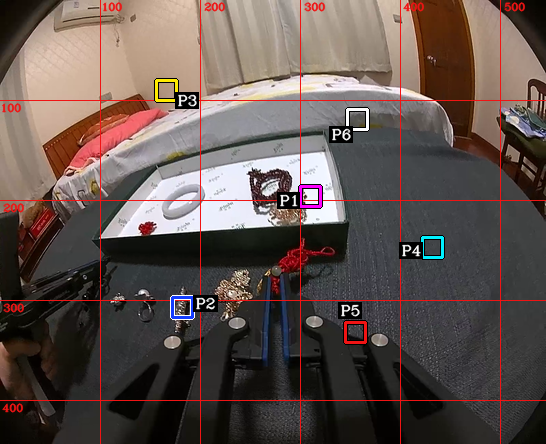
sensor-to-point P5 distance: 12 cm.
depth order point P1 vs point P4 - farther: Point P1.
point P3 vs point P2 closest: Point P2.
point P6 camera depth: 45 cm.
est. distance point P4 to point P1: 14 cm.
